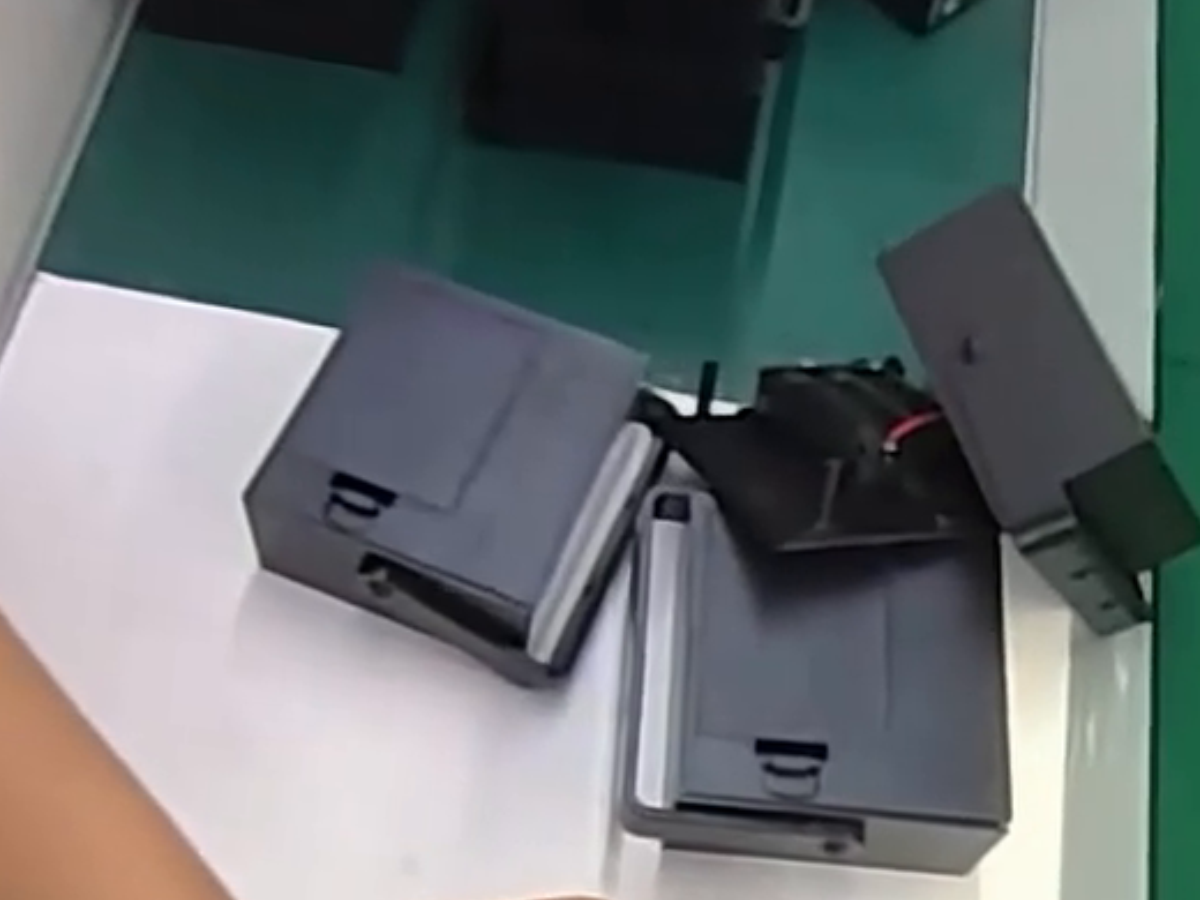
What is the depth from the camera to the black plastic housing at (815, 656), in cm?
42.2
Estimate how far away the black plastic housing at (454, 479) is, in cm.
44.5
